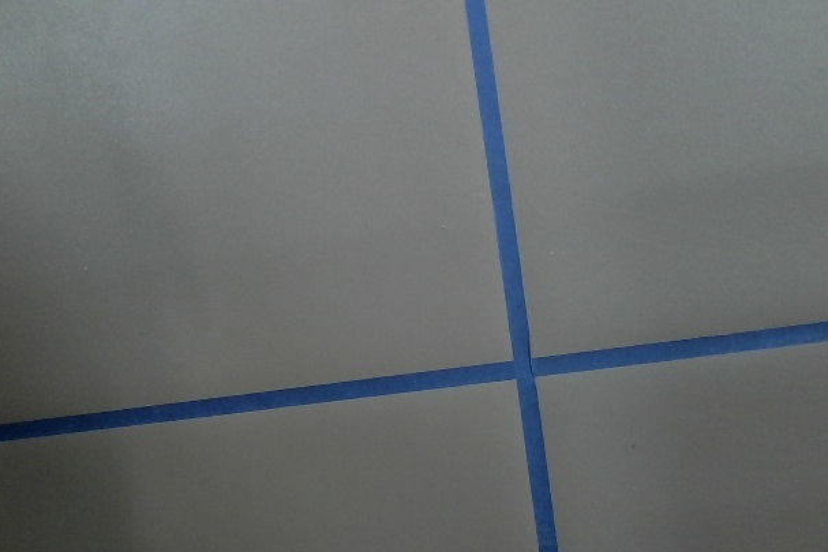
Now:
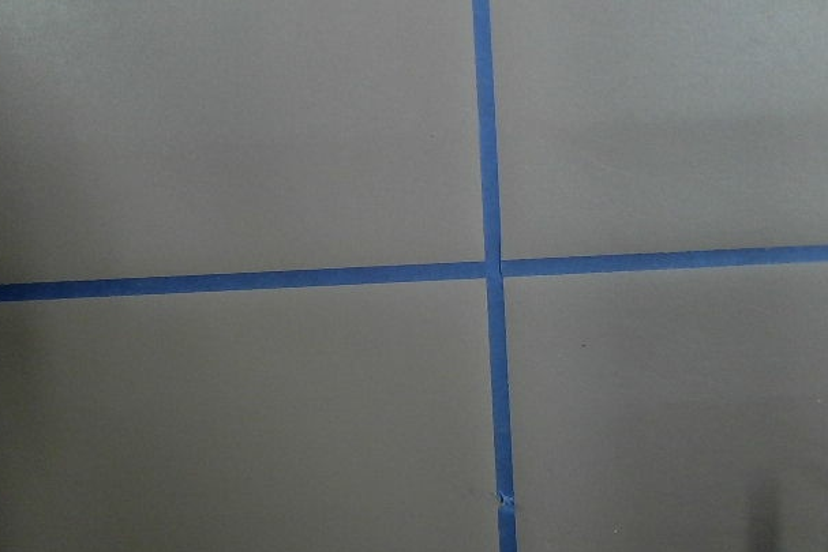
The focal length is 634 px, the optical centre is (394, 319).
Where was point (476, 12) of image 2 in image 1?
[480, 83]
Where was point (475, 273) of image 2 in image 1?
[504, 374]
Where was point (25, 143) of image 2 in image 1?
[28, 278]
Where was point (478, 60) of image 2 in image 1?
[486, 137]
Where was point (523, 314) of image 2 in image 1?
[561, 415]
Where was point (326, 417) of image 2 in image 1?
[358, 537]
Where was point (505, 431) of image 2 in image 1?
[551, 543]
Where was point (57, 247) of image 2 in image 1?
[72, 380]
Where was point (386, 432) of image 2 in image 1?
[422, 550]
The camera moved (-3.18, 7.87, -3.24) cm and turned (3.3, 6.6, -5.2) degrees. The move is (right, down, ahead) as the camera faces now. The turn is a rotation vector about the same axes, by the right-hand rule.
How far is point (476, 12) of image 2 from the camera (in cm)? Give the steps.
Match in image 1: (480, 83)
Lens distortion: small
Corrected for the turn = (480, 83) rotated by (-3.3, -6.6, 5.2) degrees = (424, 131)
Parallax in y = 131 - 12 = 119 px
Pixels from centre = 131 - 319 = -188 px
Depth = (focal length * move down - pixels from centre * move ahead) / parallax = (634 * 7.87 - (-188) * (-3.24)) / 119 = (4989.58 - 609.12) / 119 = 4380.46 / 119 = 36.8 cm
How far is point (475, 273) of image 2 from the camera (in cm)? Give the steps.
Match in image 1: (504, 374)
Lens distortion: small
Corrected for the turn = (504, 374) rotated by (-3.3, -6.6, 5.2) degrees = (423, 416)
Parallax in y = 416 - 273 = 143 px
Pixels from centre = 416 - 319 = 97 px
Depth = (focal length * move down - pixels from centre * move ahead) / parallax = (634 * 7.87 - 97 * (-3.24)) / 143 = (4989.58 - (-314.28)) / 143 = 5303.86 / 143 = 37.1 cm
